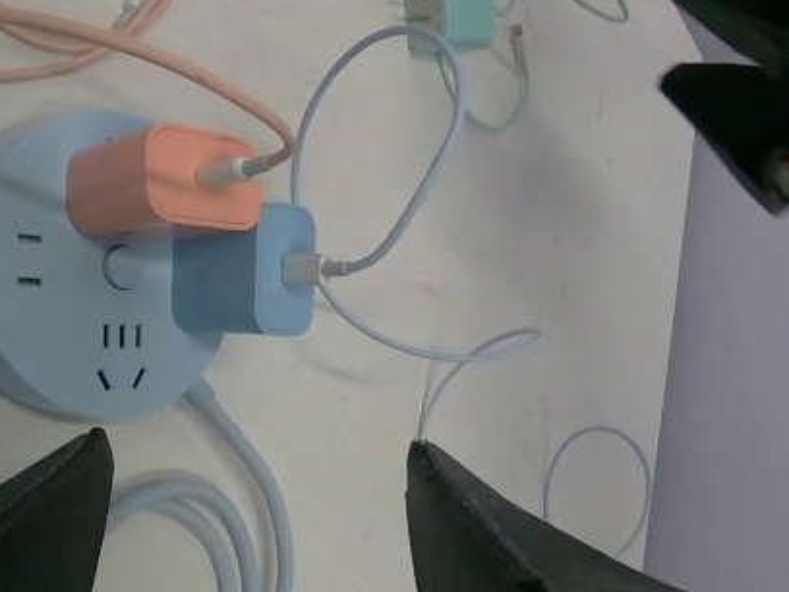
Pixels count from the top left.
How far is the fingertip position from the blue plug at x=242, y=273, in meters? 0.100 meters, roughly.
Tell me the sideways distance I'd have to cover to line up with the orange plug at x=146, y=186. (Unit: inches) 1.3 inches to the left, roughly.
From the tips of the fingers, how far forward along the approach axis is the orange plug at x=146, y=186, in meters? Looks like 0.084 meters.
